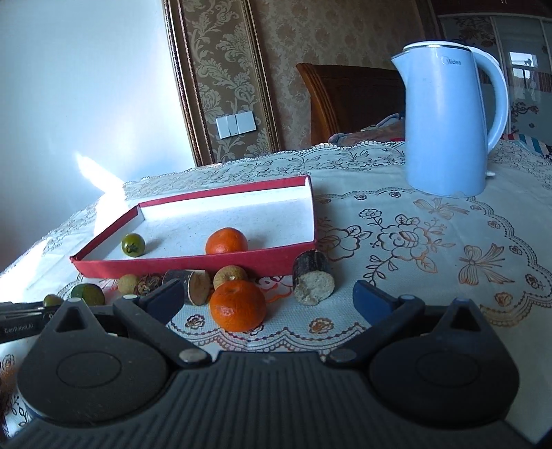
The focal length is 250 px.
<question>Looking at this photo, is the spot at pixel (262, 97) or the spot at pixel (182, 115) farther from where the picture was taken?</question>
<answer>the spot at pixel (262, 97)</answer>
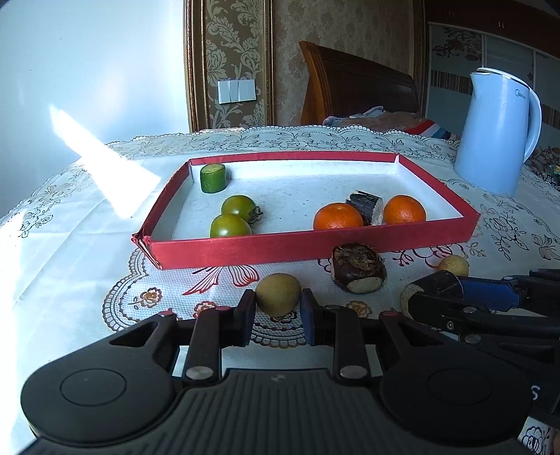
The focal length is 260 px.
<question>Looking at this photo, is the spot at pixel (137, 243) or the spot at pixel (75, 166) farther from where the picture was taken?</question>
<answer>the spot at pixel (75, 166)</answer>
